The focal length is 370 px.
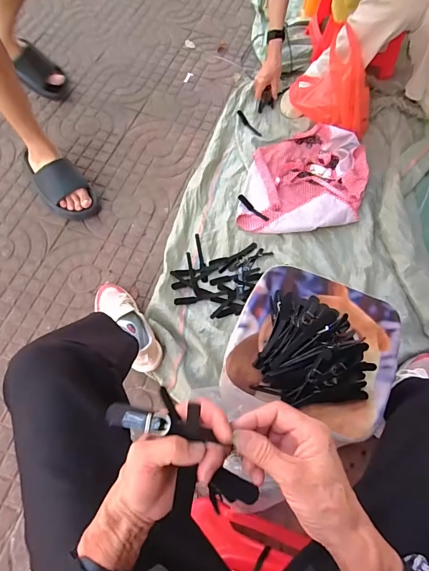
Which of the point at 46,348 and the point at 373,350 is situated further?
the point at 373,350

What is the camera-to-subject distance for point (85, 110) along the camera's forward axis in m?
1.259

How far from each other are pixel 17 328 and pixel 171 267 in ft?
1.310

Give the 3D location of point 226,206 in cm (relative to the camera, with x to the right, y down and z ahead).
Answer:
(3.6, -23.2, 107.3)

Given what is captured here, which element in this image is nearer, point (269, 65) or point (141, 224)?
point (141, 224)

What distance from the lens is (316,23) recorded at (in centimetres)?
143.5

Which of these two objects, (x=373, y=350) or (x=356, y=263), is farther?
(x=356, y=263)

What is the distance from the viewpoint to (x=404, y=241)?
0.965 meters

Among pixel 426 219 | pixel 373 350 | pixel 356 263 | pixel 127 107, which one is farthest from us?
pixel 127 107

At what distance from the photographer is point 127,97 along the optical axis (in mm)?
1312

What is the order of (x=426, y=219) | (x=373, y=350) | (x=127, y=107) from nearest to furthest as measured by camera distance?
(x=373, y=350) → (x=426, y=219) → (x=127, y=107)

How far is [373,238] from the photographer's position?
1031 millimetres

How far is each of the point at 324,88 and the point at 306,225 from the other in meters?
0.477

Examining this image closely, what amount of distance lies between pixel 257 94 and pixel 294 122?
0.161 metres

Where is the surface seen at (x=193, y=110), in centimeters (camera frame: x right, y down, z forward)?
(-7.3, -61.3, 128.7)

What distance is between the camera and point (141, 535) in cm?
31.3

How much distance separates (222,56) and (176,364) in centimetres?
125.8

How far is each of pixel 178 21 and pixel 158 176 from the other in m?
0.892

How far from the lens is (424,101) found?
1.284m

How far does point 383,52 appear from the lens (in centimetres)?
138.8

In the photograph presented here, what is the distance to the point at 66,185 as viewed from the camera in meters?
1.030

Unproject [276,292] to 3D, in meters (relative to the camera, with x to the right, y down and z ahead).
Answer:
(0.111, 0.012, 0.657)

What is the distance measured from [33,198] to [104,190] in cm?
20.1
